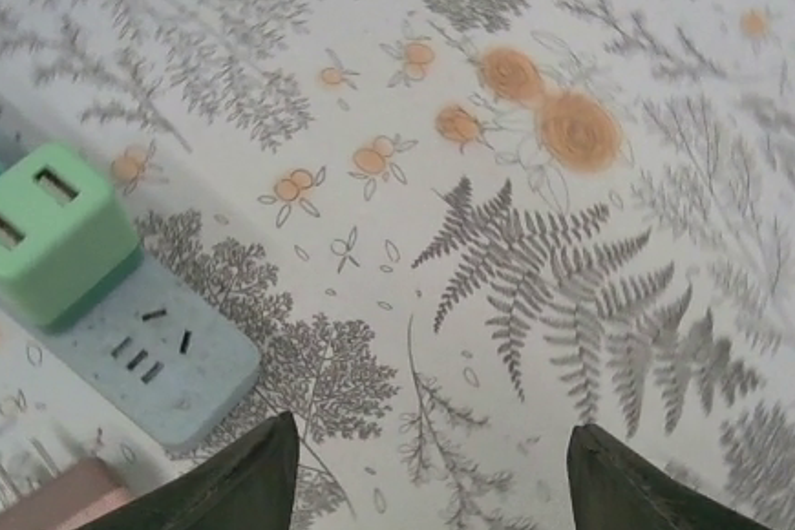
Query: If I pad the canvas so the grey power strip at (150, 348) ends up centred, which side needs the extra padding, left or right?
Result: left
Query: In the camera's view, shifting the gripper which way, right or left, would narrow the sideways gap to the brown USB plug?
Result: left
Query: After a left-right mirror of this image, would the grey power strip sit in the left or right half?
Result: right
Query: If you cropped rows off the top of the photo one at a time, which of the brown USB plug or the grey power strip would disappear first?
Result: the grey power strip
